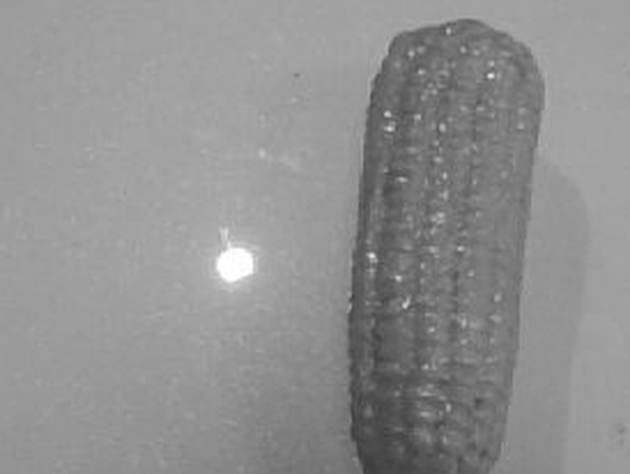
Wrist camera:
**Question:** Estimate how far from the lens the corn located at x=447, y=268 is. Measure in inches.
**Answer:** approx. 10.3 inches

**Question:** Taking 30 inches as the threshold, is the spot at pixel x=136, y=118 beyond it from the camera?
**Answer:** no

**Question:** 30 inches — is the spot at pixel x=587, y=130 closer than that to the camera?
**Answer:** yes

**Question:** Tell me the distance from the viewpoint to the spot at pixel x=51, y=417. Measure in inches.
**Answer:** approx. 12.0 inches

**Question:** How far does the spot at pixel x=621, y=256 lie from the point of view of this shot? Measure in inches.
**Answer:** approx. 12.0 inches

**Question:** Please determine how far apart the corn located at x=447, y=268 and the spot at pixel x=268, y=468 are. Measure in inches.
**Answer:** approx. 2.8 inches

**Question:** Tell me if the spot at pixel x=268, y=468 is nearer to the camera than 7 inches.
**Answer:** no

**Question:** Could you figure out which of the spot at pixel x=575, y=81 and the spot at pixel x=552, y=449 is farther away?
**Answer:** the spot at pixel x=575, y=81

